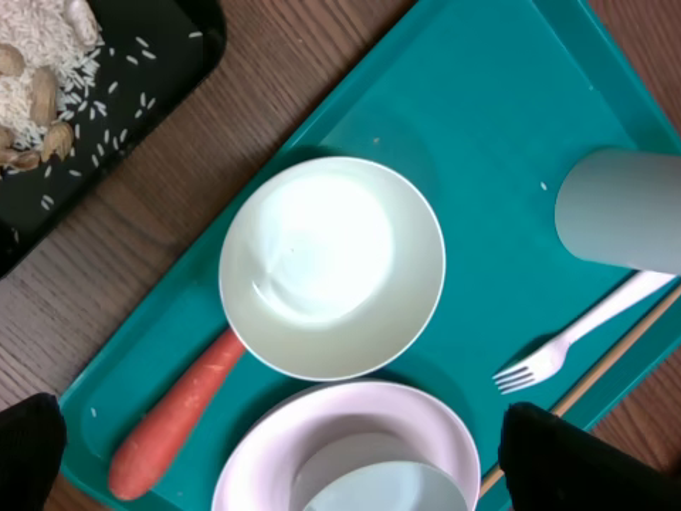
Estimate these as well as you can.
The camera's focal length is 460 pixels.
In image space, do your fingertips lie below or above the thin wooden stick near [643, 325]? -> Below.
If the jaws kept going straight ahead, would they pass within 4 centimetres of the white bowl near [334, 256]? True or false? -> False.
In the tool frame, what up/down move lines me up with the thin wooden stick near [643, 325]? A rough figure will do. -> Down 12 centimetres.
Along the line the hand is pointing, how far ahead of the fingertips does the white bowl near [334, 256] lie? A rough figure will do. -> Approx. 18 centimetres.
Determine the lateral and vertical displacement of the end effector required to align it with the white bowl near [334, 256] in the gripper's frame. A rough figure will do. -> Right 3 centimetres and down 5 centimetres.
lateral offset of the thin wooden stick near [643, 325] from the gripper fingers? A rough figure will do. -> Right 26 centimetres.
